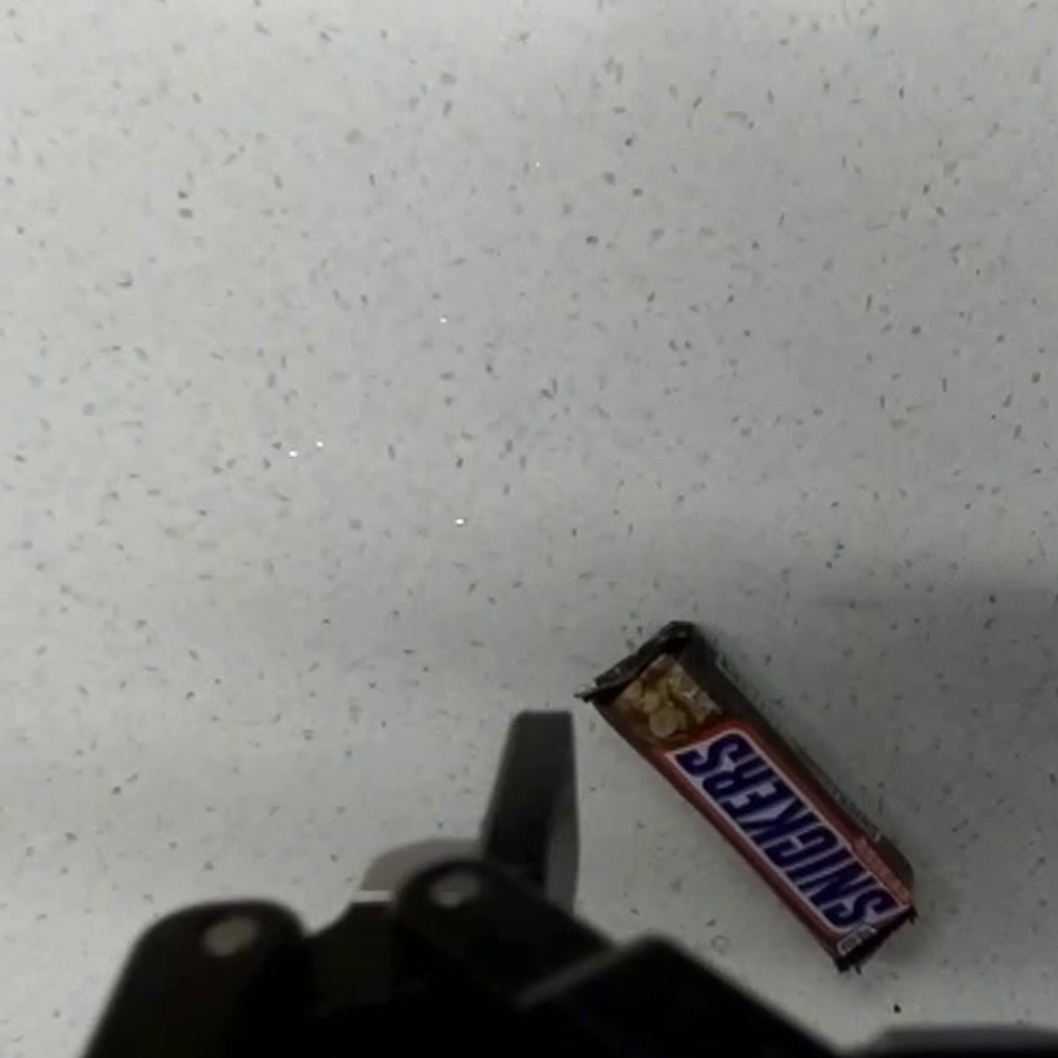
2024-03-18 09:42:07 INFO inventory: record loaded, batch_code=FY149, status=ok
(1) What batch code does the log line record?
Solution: FY149
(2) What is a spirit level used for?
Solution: A spirit level is used to check whether a surface is perfectly horizontal or vertical.
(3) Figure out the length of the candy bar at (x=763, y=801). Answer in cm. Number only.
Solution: 11.0
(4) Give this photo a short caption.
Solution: Snickers bar on a speckled surface
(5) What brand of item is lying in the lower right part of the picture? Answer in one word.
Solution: Snickers
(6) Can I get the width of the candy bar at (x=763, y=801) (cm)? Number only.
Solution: 3.1
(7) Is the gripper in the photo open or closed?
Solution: The gripper looks open.
